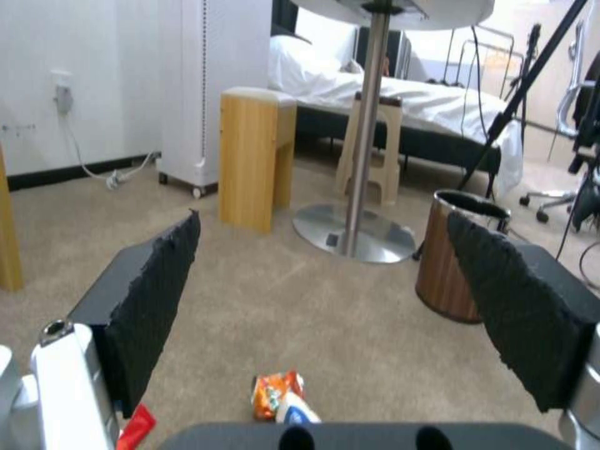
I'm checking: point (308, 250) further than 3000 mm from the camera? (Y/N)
N
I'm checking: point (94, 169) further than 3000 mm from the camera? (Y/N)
N
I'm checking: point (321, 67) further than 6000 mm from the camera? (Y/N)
N
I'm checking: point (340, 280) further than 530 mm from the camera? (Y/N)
Y
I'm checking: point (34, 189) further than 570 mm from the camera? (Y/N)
Y
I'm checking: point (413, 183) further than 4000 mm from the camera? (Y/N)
N
